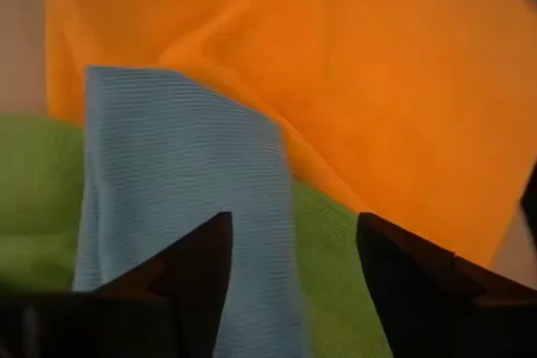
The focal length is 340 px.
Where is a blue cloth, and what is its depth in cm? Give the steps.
Position in the image: (187, 160)
Edge pixels: (83, 208), (291, 219)
Size in the image = sqrt((291 - 83)^2 + (219 - 208)^2) = 208 px
Actual size: about 8.5 cm
Depth = focal length * actual size / size in the image = 340 * 8.5 / 208 = 13.9 cm
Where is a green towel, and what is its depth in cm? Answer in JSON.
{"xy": [7, 156], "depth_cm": 16.7}
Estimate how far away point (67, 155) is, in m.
0.173
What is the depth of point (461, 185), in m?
0.198
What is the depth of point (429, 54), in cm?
20.6
